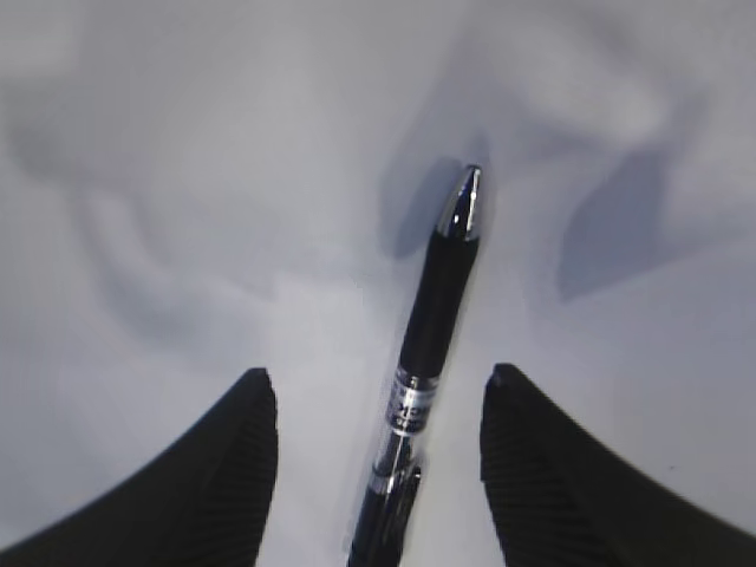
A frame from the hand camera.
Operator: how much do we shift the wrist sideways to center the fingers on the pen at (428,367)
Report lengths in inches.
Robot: 0.5 inches to the right
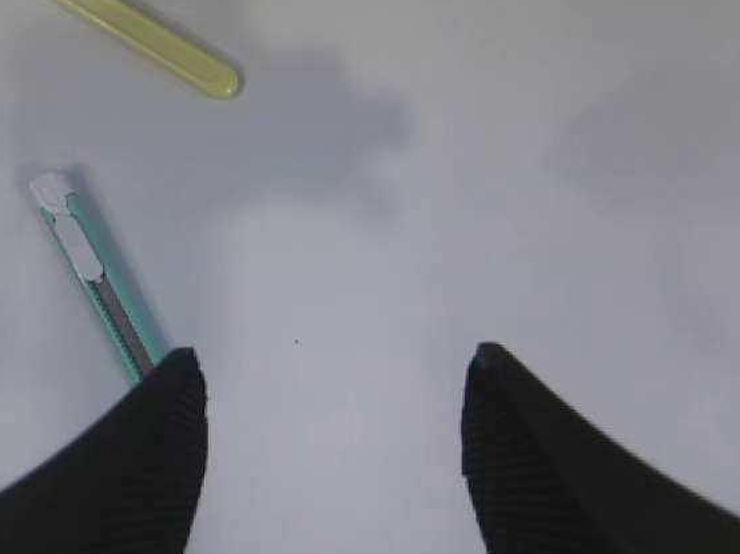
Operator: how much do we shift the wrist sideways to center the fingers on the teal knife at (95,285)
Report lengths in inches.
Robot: 3.7 inches to the left
